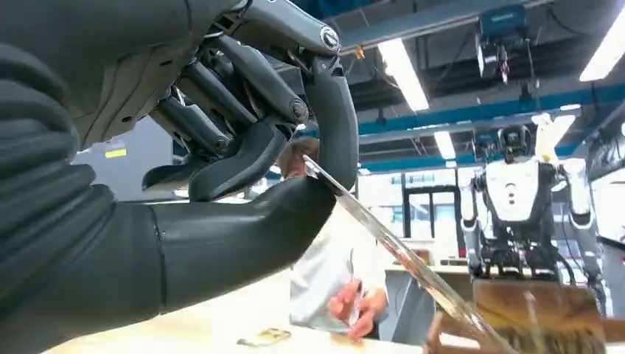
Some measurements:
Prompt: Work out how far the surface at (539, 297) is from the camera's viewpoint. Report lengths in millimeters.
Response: 153 mm.

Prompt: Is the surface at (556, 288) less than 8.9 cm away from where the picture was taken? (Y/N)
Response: N.

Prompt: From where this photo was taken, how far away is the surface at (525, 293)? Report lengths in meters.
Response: 0.155 m.

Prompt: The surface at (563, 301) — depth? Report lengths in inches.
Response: 5.9 in.

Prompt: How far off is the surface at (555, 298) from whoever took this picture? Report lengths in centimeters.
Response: 15.0 cm.

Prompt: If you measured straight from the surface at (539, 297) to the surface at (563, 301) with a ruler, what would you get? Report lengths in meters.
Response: 0.009 m.

